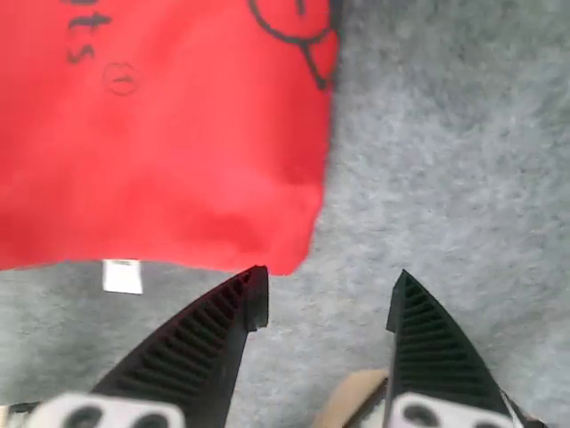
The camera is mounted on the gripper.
Q: Width of the tag please.
A: 0.019 metres
Q: Which is closer to the camera if you compare the red shirt and the tag?
A: The red shirt
Q: Length of the straight line joining the tag at (121, 275) and the red shirt at (161, 134)?
A: 0.079 metres
